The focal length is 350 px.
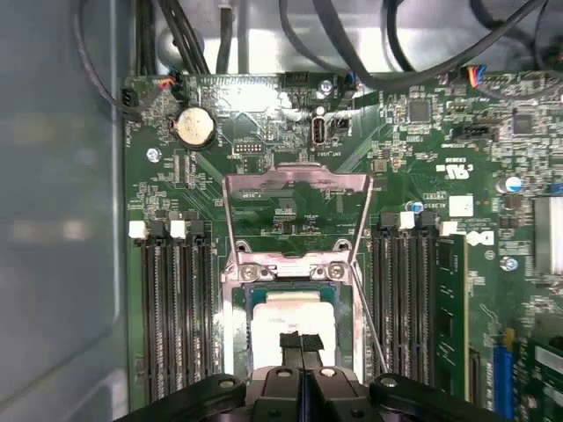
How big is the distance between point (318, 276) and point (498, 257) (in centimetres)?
10.4

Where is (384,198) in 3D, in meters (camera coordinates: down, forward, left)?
(-0.010, 0.195, -0.058)

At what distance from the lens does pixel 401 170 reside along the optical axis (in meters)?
0.195

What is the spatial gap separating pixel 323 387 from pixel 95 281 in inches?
4.76

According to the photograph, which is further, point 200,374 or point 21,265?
point 200,374

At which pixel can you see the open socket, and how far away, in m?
(295,265), 0.189 m

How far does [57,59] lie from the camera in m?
0.140

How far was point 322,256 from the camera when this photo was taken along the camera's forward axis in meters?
0.191

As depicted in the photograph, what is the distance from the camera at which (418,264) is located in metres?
0.190

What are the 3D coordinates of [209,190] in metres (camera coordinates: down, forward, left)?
(-0.014, 0.194, 0.040)

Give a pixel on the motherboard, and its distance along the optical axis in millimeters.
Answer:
(422,158), 195 millimeters

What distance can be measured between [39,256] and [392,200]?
16.8 centimetres

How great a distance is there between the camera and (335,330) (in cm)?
18.7

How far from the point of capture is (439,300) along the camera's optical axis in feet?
0.605

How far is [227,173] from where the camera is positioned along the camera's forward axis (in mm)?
190

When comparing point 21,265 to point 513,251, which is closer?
point 21,265

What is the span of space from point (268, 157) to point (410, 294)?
0.357 feet

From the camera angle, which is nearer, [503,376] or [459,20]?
[503,376]

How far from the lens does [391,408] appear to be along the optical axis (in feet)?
0.331
